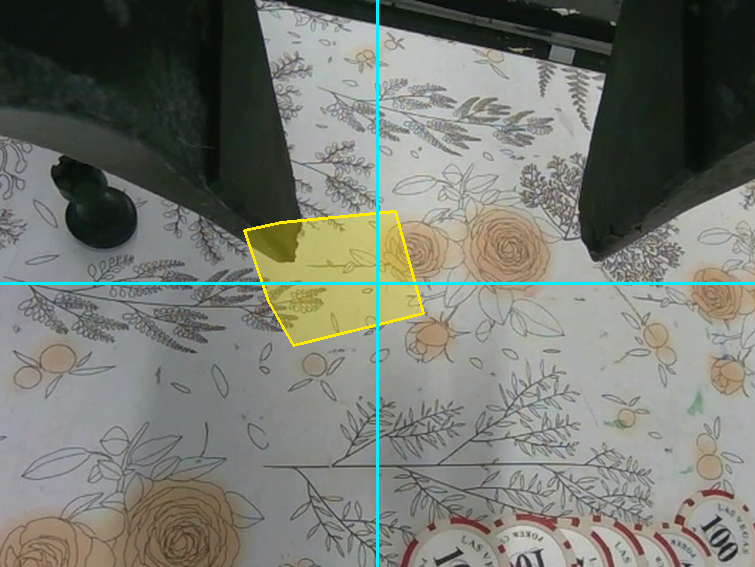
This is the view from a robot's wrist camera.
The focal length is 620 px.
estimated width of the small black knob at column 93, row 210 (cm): 3.8
